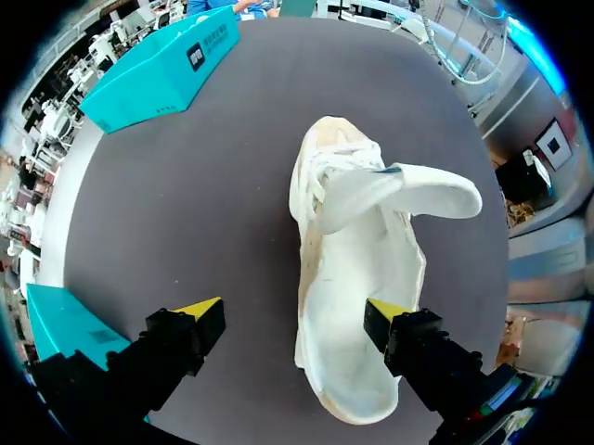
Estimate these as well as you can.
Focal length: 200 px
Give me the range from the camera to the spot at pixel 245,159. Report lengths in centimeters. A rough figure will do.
Roughly 24 centimeters from the viewpoint.

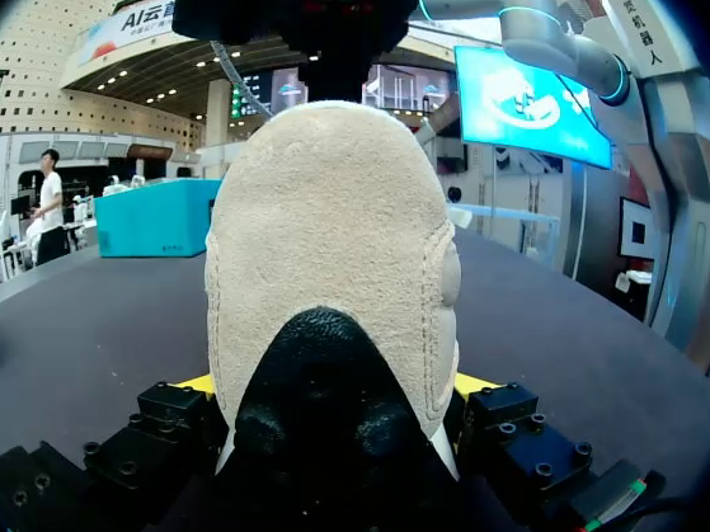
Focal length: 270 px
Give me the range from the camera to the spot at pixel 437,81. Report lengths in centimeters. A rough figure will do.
Roughly 507 centimeters from the viewpoint.

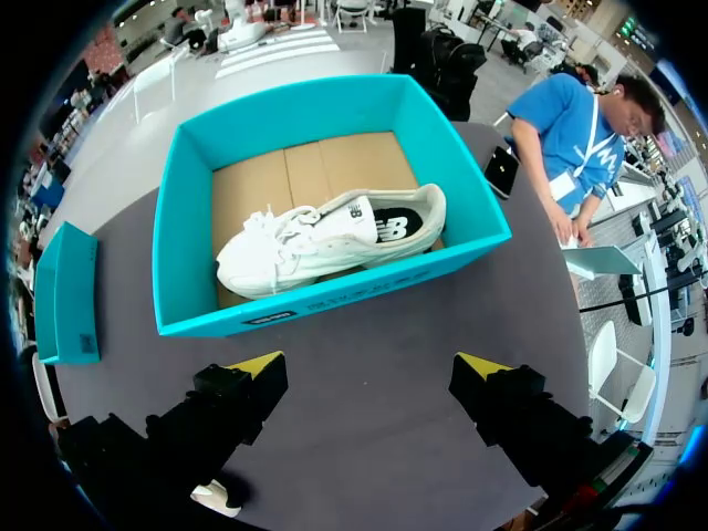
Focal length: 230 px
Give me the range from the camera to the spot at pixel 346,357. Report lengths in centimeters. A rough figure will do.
Roughly 30 centimeters from the viewpoint.

